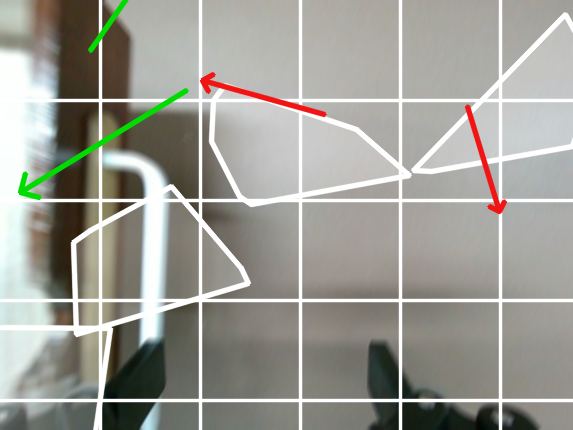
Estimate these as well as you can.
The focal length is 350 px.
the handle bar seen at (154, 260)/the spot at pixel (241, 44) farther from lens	The spot at pixel (241, 44)
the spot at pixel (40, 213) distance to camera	157 millimetres
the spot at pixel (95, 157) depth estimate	185 millimetres
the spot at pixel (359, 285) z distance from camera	319 millimetres
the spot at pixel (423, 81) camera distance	310 millimetres
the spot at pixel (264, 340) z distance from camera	323 millimetres
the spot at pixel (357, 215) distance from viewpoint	316 millimetres
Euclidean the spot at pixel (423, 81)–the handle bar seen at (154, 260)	272 millimetres
